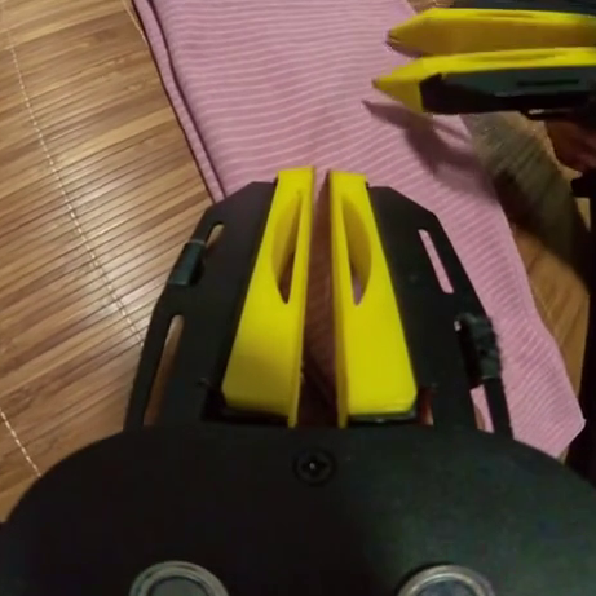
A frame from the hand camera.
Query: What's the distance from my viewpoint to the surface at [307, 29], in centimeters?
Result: 22.8 centimeters
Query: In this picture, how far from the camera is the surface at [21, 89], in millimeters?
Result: 172 millimeters
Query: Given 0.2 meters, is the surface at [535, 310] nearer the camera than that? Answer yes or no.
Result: no
